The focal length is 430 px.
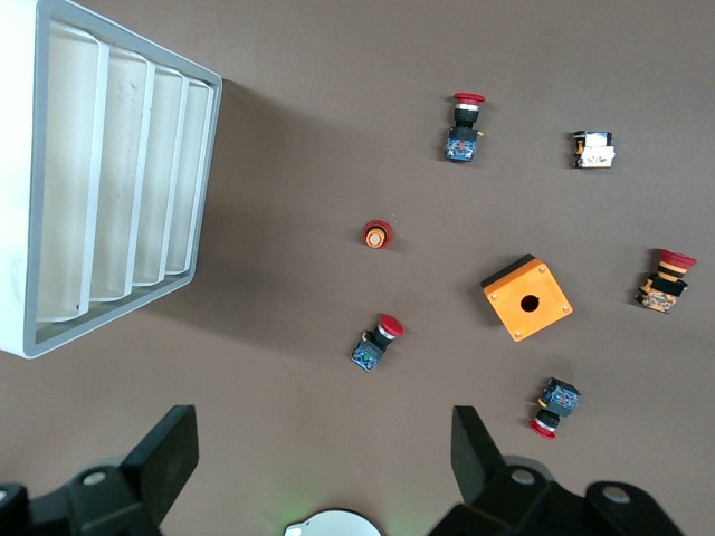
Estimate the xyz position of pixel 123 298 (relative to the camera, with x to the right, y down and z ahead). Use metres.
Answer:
(-0.264, 0.028, 0.478)

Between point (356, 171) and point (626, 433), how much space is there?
0.523 metres

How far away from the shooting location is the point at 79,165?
37.6 centimetres

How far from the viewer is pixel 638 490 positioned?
0.101m

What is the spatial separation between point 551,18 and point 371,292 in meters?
0.396

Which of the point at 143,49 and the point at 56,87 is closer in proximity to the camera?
the point at 56,87

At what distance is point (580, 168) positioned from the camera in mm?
531

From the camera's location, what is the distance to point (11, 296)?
339 mm

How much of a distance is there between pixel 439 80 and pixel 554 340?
1.217 ft

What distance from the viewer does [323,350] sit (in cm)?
62.9

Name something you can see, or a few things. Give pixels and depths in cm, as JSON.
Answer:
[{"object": "white tray", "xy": [200, 180], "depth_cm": 57.3}]

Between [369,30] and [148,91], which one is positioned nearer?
[148,91]

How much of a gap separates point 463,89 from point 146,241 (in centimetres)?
42.3

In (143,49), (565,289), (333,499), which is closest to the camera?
(143,49)

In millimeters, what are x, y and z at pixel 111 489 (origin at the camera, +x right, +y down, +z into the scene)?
(-60, 52, 103)

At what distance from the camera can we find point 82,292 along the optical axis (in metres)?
0.406

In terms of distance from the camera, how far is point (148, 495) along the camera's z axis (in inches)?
4.59

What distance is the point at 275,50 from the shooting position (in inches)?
21.30
